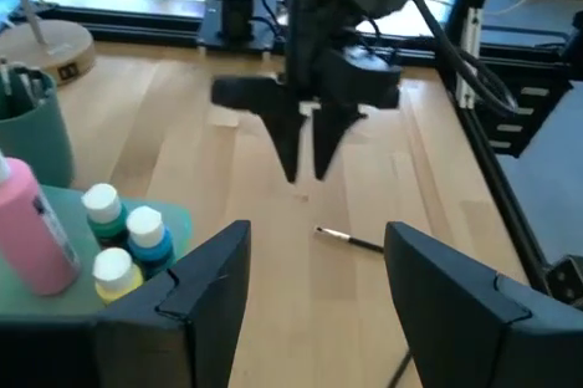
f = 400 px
Query: Which direction, right or left, would you tug the dark green cup to get it nearer the middle of the image?
Result: right
Query: Suppose the shorter green bottle seen at column 106, row 209 is dragged straight away from the taller pink bottle seen at column 0, row 199. Which way does it move in the camera's view, right or left?
Result: right
Query: Taking the gripper as zero, is the taller pink bottle seen at column 0, row 199's sideways error toward the camera's right or left?
Result: left
Query: Which side edge of the image is the dark green cup close to, left or right?
Result: left
Query: From the camera's view, if a tape measure were pulled out from the gripper to reach the shorter green bottle seen at column 106, row 209, which way would it extend, left or right?
Result: left
